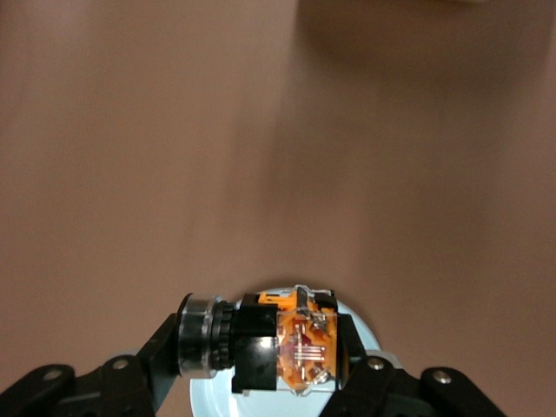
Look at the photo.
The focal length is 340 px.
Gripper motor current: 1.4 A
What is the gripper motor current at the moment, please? The gripper motor current is 1.4 A.
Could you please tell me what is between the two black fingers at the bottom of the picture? It looks like a stubby electrical switch with a black body, a grey ring at one end and an orange section under clear plastic.
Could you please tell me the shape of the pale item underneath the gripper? Round, like a disc
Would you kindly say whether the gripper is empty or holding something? Holding something
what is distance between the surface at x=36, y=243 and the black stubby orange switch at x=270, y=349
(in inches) roughly 12.5 in
